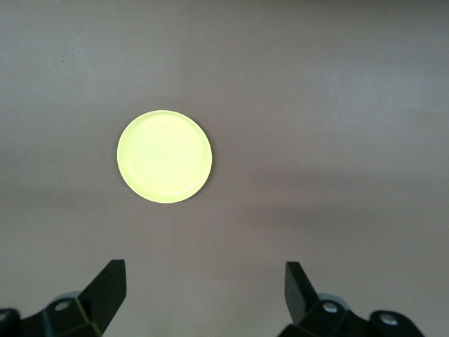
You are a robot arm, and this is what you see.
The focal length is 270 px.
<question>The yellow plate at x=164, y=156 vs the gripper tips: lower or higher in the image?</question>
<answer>The yellow plate at x=164, y=156 is higher in the image.</answer>
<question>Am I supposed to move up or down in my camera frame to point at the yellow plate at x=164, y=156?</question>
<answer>Up in the wrist-cam view.</answer>
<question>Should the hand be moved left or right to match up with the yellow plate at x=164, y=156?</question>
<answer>Left, judging by the image.</answer>
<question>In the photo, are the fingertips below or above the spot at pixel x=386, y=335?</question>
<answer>The fingertips appear above the spot at pixel x=386, y=335 in the photo.</answer>
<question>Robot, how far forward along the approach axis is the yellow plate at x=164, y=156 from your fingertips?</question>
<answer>It's 390 mm.</answer>
